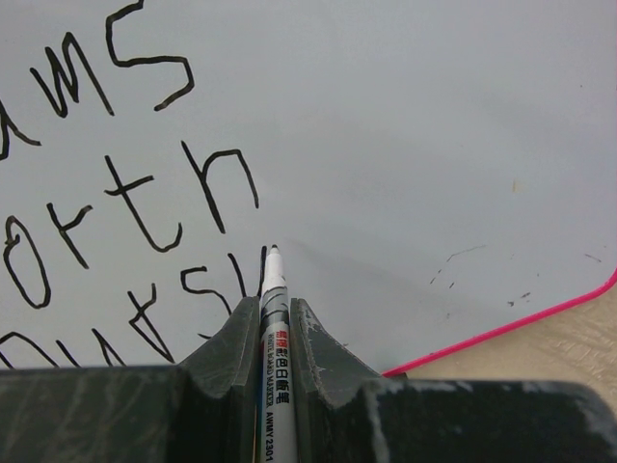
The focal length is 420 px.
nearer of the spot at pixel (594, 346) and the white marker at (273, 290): the white marker at (273, 290)
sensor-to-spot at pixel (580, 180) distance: 9.7 inches
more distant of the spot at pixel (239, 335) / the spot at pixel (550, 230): the spot at pixel (550, 230)
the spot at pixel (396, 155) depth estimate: 8.6 inches
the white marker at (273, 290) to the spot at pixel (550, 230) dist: 7.7 inches
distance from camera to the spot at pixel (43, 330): 8.7 inches
